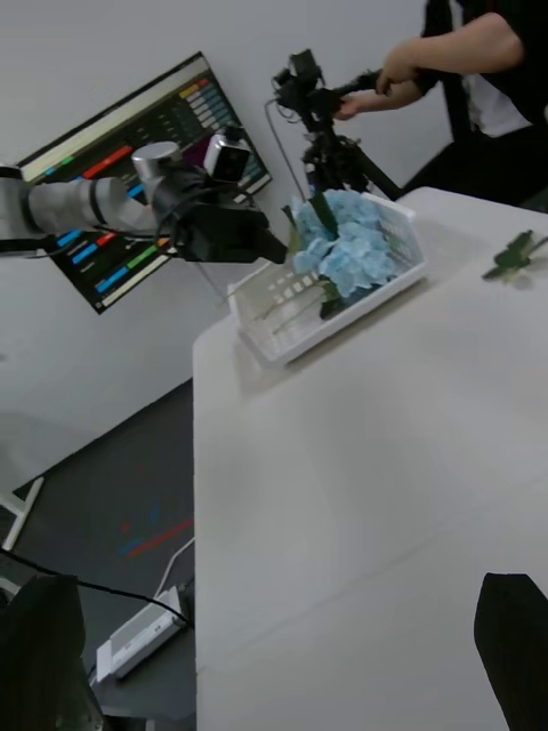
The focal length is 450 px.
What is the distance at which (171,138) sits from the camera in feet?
6.661

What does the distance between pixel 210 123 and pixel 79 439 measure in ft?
6.858

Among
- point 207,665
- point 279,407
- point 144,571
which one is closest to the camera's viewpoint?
point 207,665

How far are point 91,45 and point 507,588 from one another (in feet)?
8.434

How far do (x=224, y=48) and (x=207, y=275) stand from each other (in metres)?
1.100

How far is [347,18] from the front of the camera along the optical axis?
2139mm

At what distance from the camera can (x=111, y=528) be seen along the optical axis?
7.040 feet

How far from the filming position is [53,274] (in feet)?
7.914

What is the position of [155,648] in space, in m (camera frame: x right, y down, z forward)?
(-0.367, 0.919, 1.452)

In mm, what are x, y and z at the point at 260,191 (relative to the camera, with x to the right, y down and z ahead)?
(-39, -956, 2434)

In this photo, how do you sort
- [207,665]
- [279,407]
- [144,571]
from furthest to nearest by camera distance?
[144,571] → [279,407] → [207,665]

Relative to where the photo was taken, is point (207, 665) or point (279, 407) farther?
point (279, 407)

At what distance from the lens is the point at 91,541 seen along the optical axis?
2.158 m

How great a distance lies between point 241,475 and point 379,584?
11.60 inches

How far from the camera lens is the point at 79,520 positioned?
237.6 centimetres

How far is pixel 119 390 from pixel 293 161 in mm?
1707

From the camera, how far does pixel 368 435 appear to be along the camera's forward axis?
59.4 cm

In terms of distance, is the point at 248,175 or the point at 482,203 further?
the point at 248,175

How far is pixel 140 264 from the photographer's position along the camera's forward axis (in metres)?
2.039

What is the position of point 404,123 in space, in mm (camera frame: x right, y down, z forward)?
(737, -1314, 2403)

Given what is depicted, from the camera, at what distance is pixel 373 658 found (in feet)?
1.273

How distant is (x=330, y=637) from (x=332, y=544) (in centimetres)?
9.8

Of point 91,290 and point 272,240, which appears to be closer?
point 272,240
